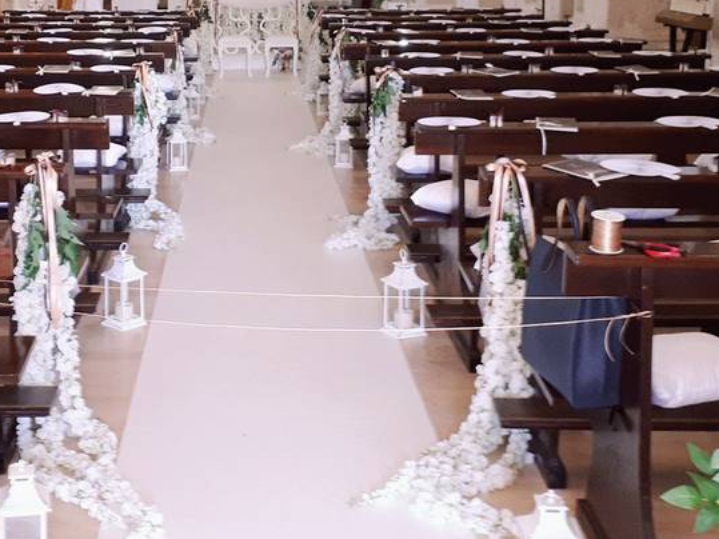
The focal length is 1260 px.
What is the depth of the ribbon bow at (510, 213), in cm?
363.3
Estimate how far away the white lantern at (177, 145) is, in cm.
843.8
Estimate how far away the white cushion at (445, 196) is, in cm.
512.1
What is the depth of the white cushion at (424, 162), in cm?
587.5
